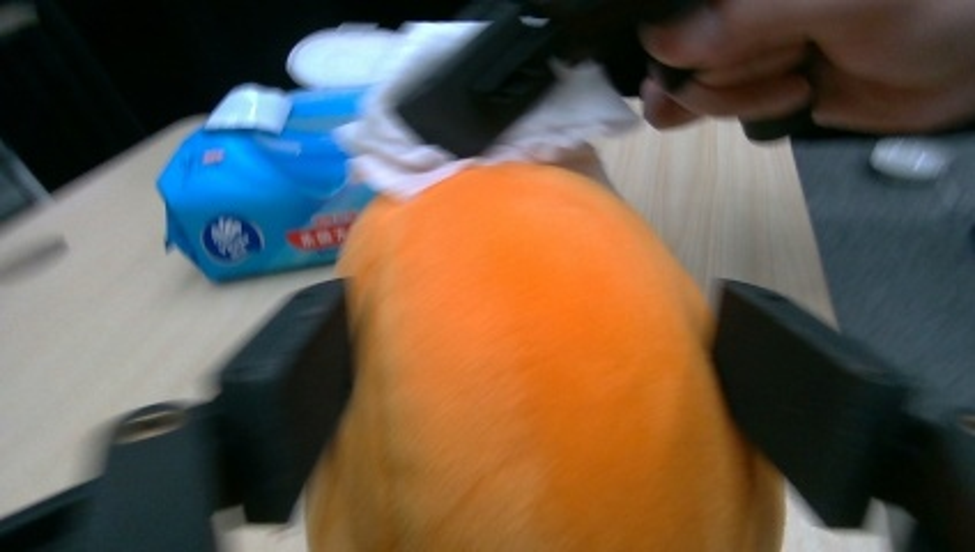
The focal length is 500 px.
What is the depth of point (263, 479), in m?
0.06
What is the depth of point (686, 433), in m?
0.07
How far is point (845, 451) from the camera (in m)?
0.06
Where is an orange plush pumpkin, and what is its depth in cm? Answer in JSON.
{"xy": [539, 435], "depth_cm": 6.8}
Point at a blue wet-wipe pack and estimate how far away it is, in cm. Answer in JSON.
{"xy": [265, 201], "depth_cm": 26.5}
